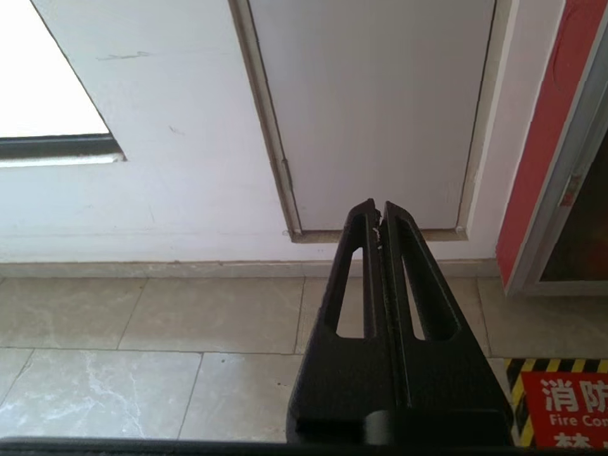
depth check: point (223,235) beyond point (89,287)? Write 1 for yes and 0 for no. -> 0
What's the range from the camera to point (24,37)? Use a full sentence. -> Seen from the camera, point (24,37) lies at a depth of 1027 mm.
Is it point (604,338) or point (595,85) that's farther from the camera? Use a full sentence. -> Between point (604,338) and point (595,85), the more distant from the lens is point (604,338).
Depth reading at point (426,135)? Use a full sentence. -> By my estimate, point (426,135) is 1039 mm from the camera.
What is the distance between the camera and point (246,200)? Use a full sentence. -> In camera coordinates, point (246,200) has a depth of 1246 mm.
distance point (246,200) and point (223,235)
Use a full sentence. -> Measured in 3D, the distance from point (246,200) to point (223,235) is 192 mm.
